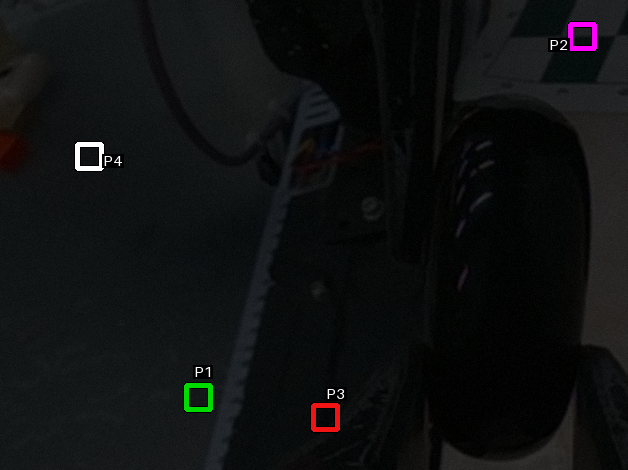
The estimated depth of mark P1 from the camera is 0.540m.
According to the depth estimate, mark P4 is 0.758m from the camera.
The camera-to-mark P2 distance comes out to 0.542m.
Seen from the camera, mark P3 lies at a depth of 0.479m.
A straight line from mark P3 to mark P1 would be 0.089m long.
